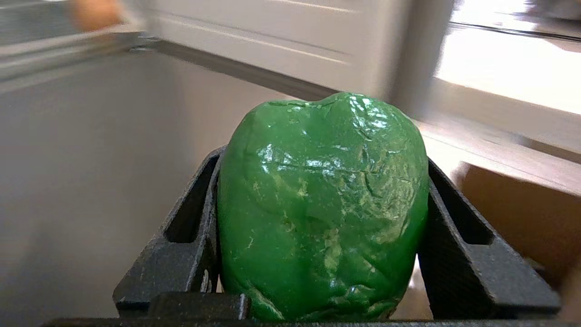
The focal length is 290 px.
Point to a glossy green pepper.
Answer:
(322, 205)

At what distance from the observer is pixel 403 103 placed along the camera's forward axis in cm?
32.9

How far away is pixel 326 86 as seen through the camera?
1.225ft

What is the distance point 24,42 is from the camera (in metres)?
0.374

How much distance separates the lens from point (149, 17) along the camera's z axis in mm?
446

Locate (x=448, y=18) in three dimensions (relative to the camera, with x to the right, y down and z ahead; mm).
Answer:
(158, -145, 289)

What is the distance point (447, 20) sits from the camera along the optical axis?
29.0 centimetres

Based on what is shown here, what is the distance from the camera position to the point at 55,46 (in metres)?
0.393

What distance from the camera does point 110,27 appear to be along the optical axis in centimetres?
42.0

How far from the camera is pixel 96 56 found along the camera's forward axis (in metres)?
0.426
